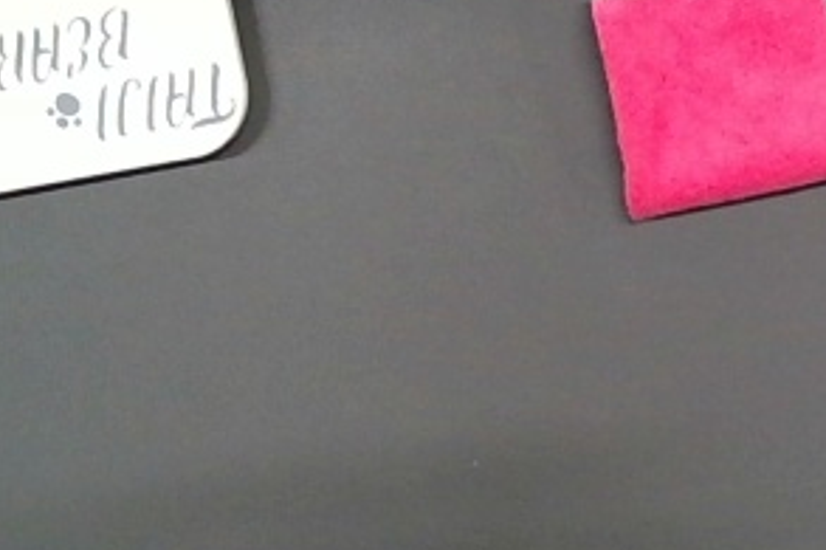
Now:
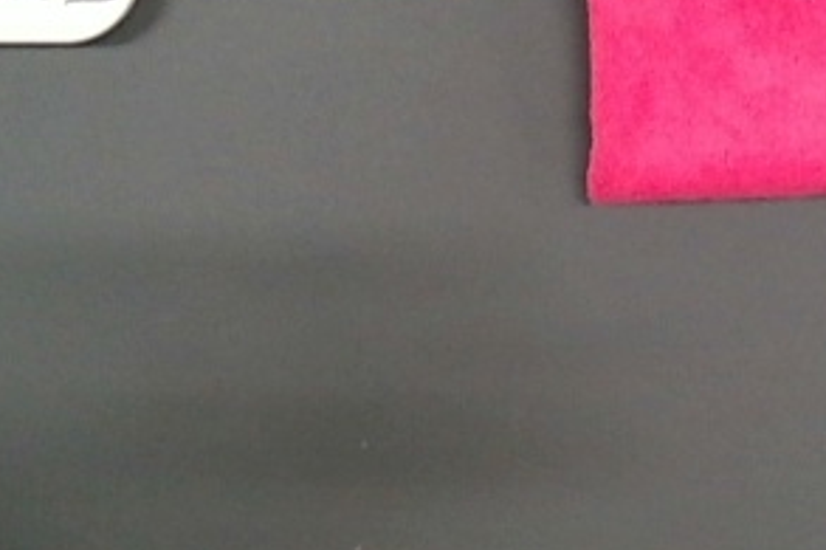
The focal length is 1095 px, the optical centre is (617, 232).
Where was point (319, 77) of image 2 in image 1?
[397, 153]
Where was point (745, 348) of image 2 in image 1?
[787, 327]
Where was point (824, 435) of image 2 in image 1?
out of view
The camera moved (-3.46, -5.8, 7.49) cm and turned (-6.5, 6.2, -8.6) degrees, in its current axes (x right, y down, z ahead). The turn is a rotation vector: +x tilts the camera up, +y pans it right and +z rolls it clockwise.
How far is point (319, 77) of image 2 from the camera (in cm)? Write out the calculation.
In image 1: (397, 153)
Lens distortion: small
Corrected for the turn = (397, 153) rotated by (6.5, -6.2, 8.6) degrees = (291, -20)
Parallax in y = -20 - 77 = -97 px
Pixels from centre = -20 - 232 = -252 px
Depth = (focal length * move down - pixels from centre * move ahead) / parallax = (1095 * (-5.8) - (-252) * 7.49) / (-97) = (-6351 - (-1887.48)) / (-97) = -4463.52 / (-97) = 46.0 cm
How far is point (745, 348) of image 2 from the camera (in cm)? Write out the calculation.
In image 1: (787, 327)
Lens distortion: small
Corrected for the turn = (787, 327) rotated by (6.5, -6.2, 8.6) degrees = (660, 218)
Parallax in y = 218 - 348 = -130 px
Pixels from centre = 218 - 232 = -14 px
Depth = (focal length * move down - pixels from centre * move ahead) / parallax = (1095 * (-5.8) - (-14) * 7.49) / (-130) = (-6351 - (-104.86)) / (-130) = -6246.14 / (-130) = 48.0 cm
